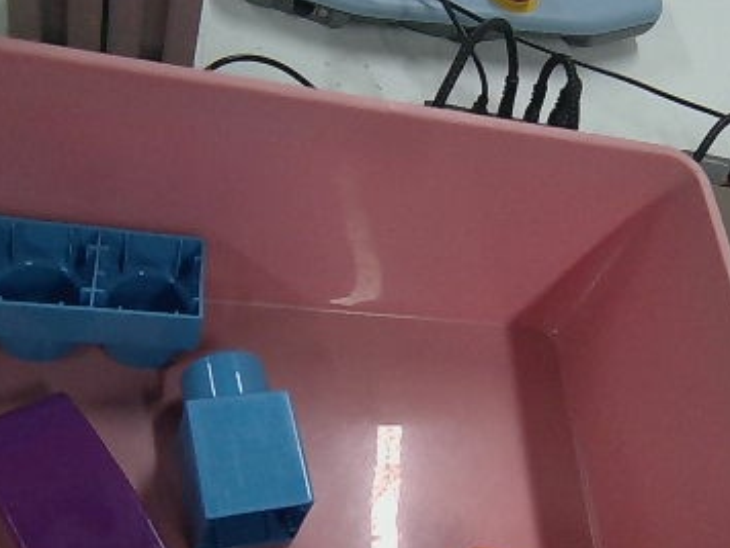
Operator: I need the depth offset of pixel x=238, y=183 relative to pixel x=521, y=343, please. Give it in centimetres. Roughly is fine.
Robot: Around -7 cm, I think.
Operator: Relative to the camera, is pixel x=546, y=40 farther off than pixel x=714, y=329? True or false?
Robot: true
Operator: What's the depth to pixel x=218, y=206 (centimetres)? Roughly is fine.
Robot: Depth: 31 cm.
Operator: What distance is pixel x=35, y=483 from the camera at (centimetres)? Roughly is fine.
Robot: It's about 27 cm away.
